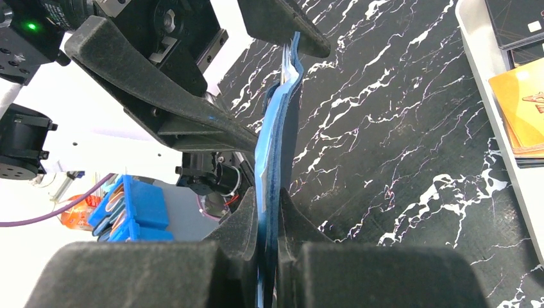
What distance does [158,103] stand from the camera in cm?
14.9

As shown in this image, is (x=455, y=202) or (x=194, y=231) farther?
(x=194, y=231)

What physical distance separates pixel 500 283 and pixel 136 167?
0.503m

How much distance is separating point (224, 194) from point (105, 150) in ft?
0.776

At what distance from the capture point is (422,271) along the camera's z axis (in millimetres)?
31

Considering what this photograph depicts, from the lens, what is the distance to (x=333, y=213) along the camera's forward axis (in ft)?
1.438

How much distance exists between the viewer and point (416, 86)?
417 mm

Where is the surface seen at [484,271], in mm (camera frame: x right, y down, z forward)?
(235, 127, 305)

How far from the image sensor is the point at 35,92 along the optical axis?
61.3 cm

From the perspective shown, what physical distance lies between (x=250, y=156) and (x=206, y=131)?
0.419m

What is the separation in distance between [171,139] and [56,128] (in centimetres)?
32.5

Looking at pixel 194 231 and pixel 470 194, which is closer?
pixel 470 194

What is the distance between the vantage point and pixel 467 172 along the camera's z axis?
0.343 m

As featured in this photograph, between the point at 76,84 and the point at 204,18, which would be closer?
the point at 204,18

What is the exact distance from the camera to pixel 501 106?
28.9 cm

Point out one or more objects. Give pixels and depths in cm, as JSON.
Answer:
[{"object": "card holder", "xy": [274, 141], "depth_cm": 9.5}]

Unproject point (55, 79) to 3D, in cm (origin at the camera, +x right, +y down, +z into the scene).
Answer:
(-48.4, -17.2, 61.3)

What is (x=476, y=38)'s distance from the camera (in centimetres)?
34.8
